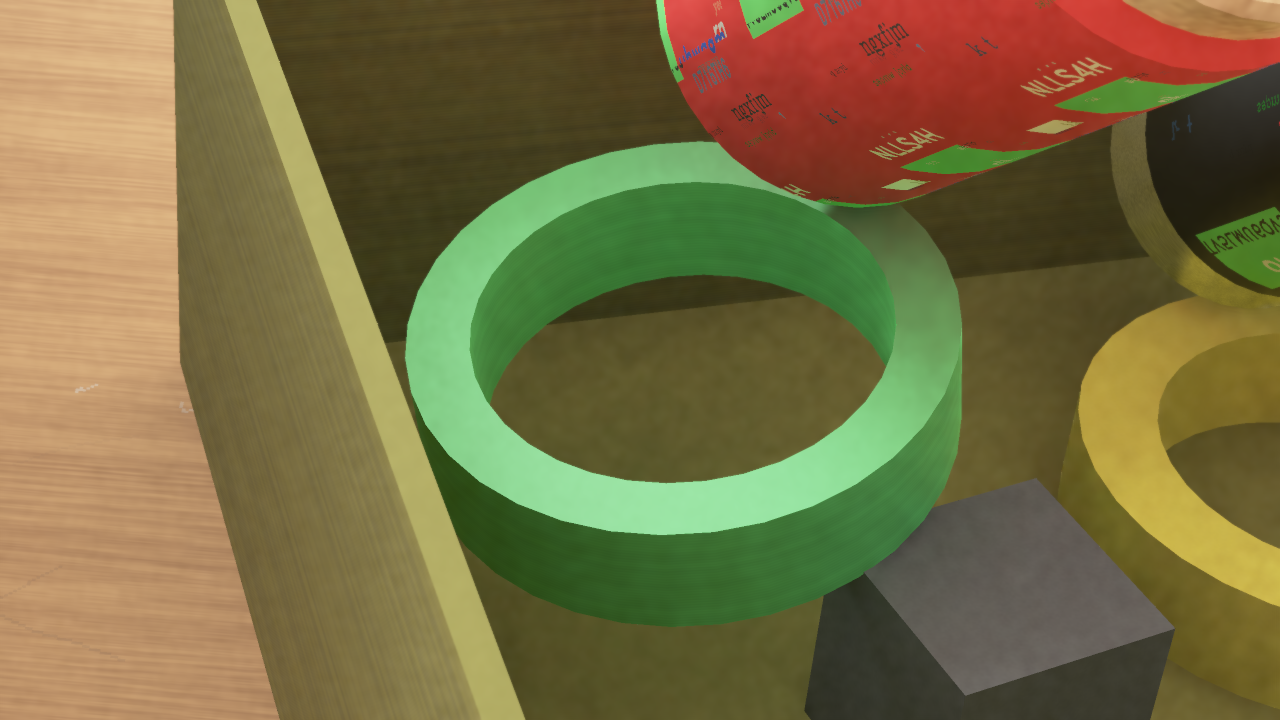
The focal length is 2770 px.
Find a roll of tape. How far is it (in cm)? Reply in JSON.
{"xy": [699, 526], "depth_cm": 45.9}
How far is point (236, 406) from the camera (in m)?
0.511
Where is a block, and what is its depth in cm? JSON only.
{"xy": [990, 623], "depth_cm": 47.2}
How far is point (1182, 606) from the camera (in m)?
0.524
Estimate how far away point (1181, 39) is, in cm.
38.8
